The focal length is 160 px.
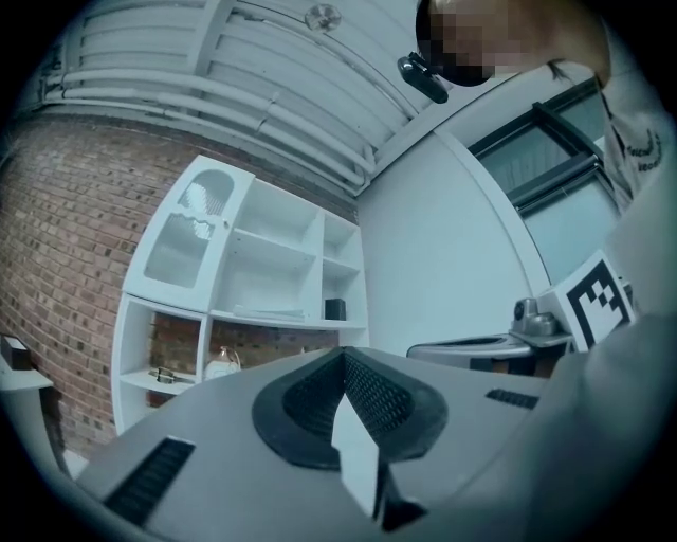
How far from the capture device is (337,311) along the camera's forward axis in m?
0.761

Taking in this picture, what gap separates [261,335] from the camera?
2.357 feet

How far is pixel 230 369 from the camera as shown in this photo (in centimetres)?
39.6

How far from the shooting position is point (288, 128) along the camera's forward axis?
95.8cm

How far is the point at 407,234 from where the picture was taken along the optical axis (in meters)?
1.088

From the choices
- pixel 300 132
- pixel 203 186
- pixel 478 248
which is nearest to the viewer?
pixel 203 186

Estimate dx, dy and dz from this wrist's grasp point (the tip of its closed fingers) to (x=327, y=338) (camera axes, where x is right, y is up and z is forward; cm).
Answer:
(-8.0, -37.9, 81.9)

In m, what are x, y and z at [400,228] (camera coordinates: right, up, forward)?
(0.467, 0.303, 1.153)

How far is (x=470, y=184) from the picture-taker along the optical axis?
757 mm

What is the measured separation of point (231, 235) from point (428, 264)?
1046 mm

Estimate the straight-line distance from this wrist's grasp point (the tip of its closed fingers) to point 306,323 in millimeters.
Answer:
529

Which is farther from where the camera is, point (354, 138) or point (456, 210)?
point (354, 138)

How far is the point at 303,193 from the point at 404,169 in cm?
92.2

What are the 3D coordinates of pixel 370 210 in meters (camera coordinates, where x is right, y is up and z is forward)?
(0.307, 0.560, 1.481)

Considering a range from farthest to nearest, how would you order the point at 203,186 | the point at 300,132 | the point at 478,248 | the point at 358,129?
1. the point at 358,129
2. the point at 300,132
3. the point at 478,248
4. the point at 203,186

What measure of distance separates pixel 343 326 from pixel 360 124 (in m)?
1.669

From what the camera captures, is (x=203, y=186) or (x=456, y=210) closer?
(x=203, y=186)

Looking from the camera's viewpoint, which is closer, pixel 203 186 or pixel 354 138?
pixel 203 186

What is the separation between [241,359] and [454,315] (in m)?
1.085

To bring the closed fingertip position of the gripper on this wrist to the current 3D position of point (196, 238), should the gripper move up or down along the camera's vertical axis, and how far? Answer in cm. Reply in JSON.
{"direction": "up", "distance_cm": 15.3}

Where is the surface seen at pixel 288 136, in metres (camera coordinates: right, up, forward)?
(-0.379, 0.985, 0.962)

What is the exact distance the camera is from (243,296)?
0.696m

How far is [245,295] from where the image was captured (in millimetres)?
703

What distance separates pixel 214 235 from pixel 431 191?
50.83 inches

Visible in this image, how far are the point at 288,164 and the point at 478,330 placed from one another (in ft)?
5.817

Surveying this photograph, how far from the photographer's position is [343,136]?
127.7 cm

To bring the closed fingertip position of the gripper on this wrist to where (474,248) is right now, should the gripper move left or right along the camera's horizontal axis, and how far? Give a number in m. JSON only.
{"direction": "right", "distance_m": 0.720}
